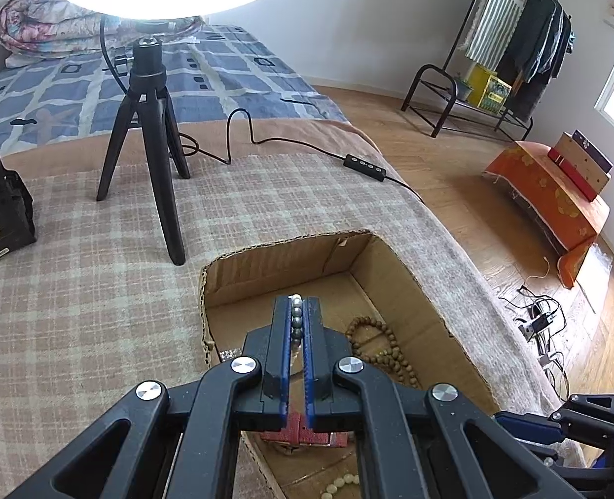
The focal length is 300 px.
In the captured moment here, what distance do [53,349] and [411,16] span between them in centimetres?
220.4

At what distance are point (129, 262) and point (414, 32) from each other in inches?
84.21

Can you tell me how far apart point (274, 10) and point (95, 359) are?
164.2cm

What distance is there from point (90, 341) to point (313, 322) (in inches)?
8.24

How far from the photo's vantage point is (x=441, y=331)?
0.235m

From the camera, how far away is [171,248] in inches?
10.72

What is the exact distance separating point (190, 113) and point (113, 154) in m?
0.275

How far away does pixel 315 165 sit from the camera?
440 millimetres

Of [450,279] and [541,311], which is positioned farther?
[541,311]

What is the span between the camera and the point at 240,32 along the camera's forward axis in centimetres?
103.8

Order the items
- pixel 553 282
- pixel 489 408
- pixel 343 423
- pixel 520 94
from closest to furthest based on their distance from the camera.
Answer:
pixel 343 423 → pixel 489 408 → pixel 553 282 → pixel 520 94

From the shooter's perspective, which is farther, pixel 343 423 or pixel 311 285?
pixel 311 285

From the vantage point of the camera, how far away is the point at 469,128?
6.738 ft

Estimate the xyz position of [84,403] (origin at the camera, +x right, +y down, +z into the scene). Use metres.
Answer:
(-0.167, 0.123, 0.164)

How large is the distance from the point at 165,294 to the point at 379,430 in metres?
0.237

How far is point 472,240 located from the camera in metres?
1.040

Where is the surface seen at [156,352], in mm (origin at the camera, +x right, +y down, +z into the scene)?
(-120, 85, 214)

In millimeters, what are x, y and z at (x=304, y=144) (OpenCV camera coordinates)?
(-4, -168, 467)

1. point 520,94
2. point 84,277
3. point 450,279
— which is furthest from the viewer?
point 520,94

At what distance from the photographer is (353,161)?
0.461 meters

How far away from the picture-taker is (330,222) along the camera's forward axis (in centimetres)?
37.1

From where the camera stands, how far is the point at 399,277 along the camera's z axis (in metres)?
0.266

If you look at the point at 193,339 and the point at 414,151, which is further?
the point at 414,151
